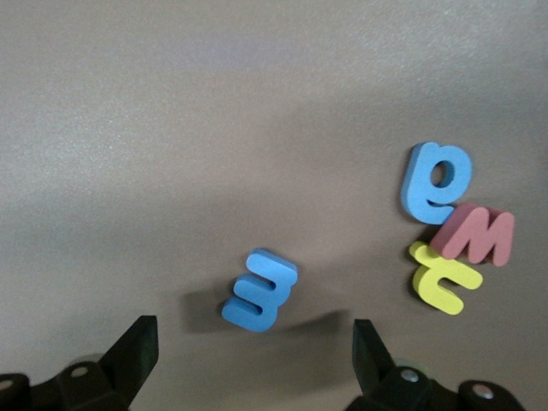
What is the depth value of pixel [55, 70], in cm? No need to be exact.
roughly 14 centimetres
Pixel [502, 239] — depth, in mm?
roughly 138 millimetres
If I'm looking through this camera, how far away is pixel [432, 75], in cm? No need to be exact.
roughly 13 centimetres
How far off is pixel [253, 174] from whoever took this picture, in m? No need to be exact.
roughly 0.14 metres
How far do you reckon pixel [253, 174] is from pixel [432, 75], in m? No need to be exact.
roughly 0.08 metres
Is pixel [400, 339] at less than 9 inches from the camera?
yes
